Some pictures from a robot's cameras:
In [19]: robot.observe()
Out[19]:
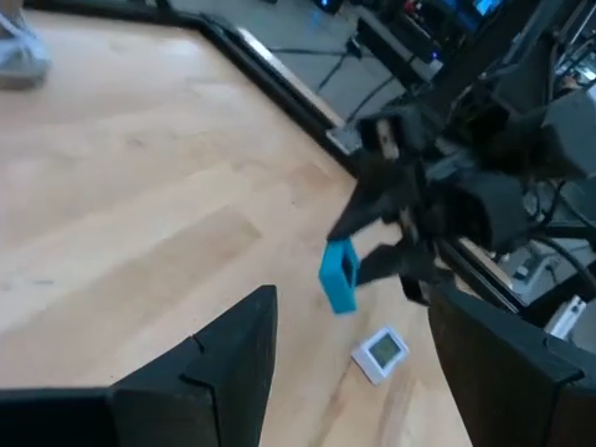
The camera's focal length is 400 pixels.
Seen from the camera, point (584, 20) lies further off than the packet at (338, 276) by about 130 mm.
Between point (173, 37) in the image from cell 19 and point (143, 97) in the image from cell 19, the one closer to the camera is point (143, 97) in the image from cell 19.
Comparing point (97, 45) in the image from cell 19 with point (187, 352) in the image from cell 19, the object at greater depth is point (97, 45) in the image from cell 19.
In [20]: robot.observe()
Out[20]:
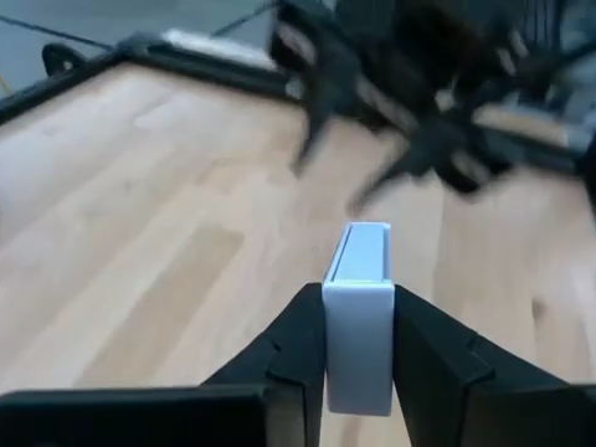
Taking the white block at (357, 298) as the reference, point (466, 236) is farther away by 345 mm.
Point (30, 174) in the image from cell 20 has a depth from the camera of 442 mm.
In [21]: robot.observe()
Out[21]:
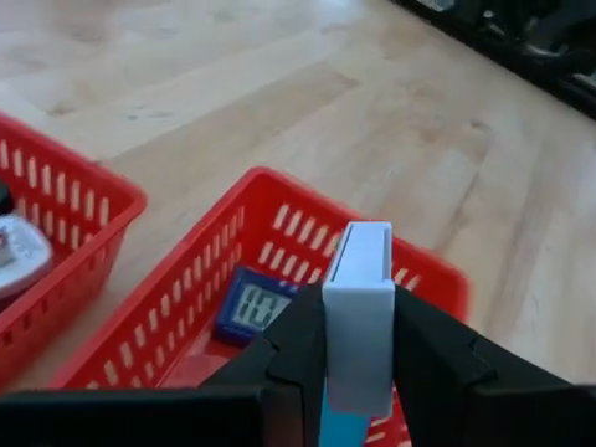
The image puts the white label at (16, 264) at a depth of 150 mm.
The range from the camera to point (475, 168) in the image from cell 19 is 334 mm.
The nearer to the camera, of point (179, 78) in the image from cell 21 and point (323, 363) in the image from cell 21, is point (323, 363) in the image from cell 21.
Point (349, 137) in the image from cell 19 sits 689 mm from the camera.
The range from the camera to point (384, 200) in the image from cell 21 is 297 mm.
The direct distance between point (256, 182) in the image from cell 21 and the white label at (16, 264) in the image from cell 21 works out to 99 mm.
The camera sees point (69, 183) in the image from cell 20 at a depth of 436 mm.
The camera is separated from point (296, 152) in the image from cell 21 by 302 mm.
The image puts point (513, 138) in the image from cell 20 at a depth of 579 mm.
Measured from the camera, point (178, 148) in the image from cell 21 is 267 mm away.
